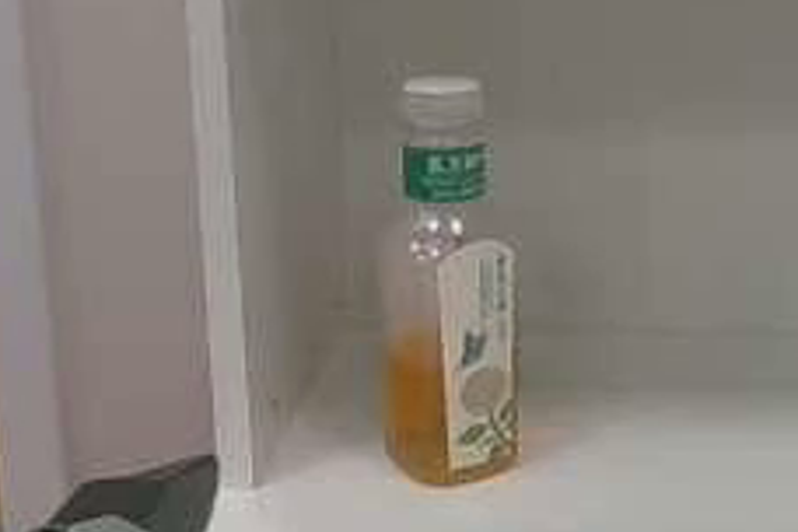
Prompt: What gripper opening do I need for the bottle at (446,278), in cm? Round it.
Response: Roughly 6 cm.

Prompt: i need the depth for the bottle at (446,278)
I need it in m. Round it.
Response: Estimated at 0.67 m.

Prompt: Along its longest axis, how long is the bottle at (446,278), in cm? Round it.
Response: I'd guess 20 cm.

